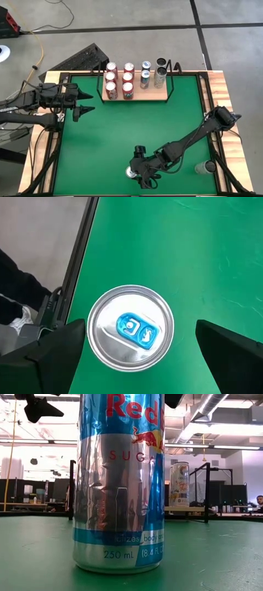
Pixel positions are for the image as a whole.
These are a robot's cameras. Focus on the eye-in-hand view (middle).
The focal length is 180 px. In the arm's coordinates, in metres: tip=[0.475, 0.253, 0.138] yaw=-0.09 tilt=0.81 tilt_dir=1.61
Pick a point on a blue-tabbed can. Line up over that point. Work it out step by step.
Blue-tabbed can: at (130, 328)
Where the gripper would land: (142, 326)
Error right in the image ≈ -0.006 m
Error up in the image ≈ -0.004 m
Image right, in the arm's axes = (cos(yaw), sin(yaw)) = (cos(-0.09), sin(-0.09)) = (0.996, -0.090)
Image up, in the arm's axes = (-sin(yaw), cos(yaw)) = (0.090, 0.996)
Move = error right · image right + error up · image up = -0.006 · (0.996, -0.090) + (-0.004) · (0.090, 0.996) = (-0.006, -0.003) m
Goal = tip + move = (0.475, 0.253) + (-0.006, -0.003) = (0.469, 0.250) m
Distance to move = √((-0.006)² + (-0.003)²) = 0.007 m
Lined up before the move (within 0.02 m)? 0.007 < 0.02, so yes
